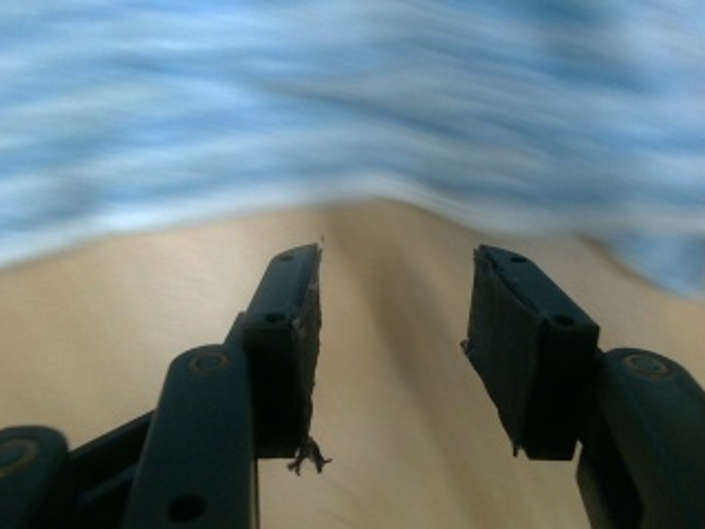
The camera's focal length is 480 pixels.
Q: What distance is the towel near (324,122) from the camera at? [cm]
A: Somewhere near 15 cm.
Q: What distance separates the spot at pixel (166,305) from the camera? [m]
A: Its depth is about 0.16 m.
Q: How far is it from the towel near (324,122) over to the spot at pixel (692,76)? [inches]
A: My estimate is 5 in.
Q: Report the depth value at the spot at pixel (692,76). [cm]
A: Approximately 15 cm.
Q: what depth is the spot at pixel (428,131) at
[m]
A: Roughly 0.15 m.
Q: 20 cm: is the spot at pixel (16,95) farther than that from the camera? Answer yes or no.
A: no
